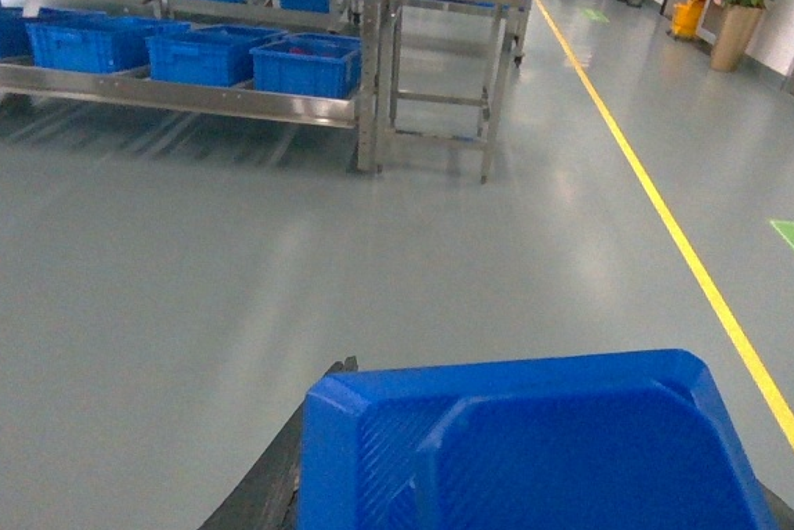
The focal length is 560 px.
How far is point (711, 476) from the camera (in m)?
0.061
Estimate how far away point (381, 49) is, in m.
2.206
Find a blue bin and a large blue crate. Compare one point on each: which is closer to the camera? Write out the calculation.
Blue bin: pixel (512, 473), depth ≈ 6.2 cm
Large blue crate: pixel (316, 69), depth ≈ 206.8 cm
Comparison: 6.2 < 206.8
Answer: blue bin
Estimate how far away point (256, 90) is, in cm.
211.6
